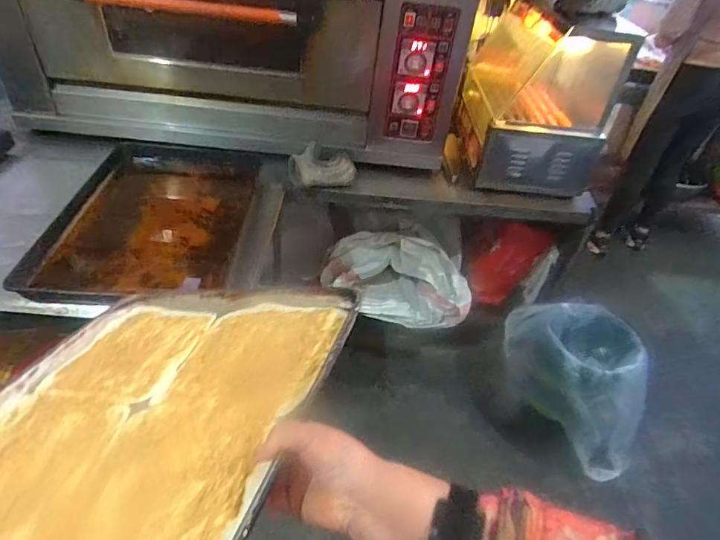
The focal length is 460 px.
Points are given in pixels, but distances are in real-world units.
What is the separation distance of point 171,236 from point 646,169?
200.8cm

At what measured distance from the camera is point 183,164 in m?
1.354

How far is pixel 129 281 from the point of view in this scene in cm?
97.4

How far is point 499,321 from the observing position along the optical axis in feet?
5.974

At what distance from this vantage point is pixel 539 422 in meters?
1.543

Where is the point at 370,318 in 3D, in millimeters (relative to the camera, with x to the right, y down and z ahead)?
(41, 186, 1757)

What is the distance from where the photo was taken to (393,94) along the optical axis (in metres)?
1.318

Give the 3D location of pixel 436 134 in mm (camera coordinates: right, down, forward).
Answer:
(232, -412, 1395)

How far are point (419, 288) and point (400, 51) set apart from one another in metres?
0.814

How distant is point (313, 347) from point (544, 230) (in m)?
1.344

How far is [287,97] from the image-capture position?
1413 millimetres

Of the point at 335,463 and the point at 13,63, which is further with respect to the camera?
the point at 13,63

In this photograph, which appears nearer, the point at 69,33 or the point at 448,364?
the point at 69,33

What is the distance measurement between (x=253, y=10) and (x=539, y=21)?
0.799 meters

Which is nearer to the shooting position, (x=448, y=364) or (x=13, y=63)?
(x=13, y=63)

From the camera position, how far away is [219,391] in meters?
0.486

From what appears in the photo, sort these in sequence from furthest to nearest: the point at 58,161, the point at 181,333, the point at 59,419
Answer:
the point at 58,161 > the point at 181,333 > the point at 59,419

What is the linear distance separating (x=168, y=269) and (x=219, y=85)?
27.15 inches

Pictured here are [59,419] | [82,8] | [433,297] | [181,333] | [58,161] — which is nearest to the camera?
[59,419]

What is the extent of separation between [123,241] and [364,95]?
0.769 metres

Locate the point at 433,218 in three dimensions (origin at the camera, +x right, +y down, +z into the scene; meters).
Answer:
(0.272, -0.192, 1.705)

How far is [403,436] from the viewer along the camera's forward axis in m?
1.609

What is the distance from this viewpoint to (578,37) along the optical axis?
1.334 meters
